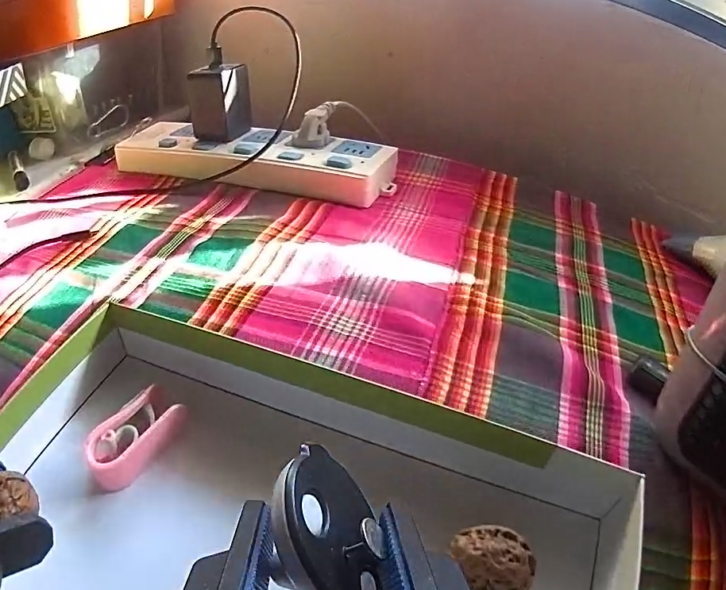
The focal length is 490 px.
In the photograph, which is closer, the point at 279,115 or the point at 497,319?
the point at 497,319

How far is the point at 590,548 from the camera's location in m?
0.159

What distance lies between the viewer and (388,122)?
1.697ft

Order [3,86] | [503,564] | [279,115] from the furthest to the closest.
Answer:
1. [279,115]
2. [3,86]
3. [503,564]

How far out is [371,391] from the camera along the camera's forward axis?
0.176m

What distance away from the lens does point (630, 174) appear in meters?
0.438

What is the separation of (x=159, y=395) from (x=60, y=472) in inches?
2.22

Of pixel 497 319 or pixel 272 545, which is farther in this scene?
pixel 497 319

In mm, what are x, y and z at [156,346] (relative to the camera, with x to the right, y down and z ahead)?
(-95, 21, 210)

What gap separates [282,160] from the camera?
0.366 metres

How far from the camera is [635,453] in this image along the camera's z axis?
200 millimetres

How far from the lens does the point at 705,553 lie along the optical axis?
15.7 cm

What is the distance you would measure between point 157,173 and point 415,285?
268mm

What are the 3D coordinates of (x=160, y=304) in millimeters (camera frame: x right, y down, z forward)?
(-113, 2, 259)

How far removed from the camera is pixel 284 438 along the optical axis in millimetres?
193

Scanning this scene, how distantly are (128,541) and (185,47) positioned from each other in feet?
1.906

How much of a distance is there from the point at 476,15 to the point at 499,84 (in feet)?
0.250

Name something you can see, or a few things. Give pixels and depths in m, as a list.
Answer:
- pink clip (134,446): 0.165 m
- dark round disc (332,546): 0.094 m
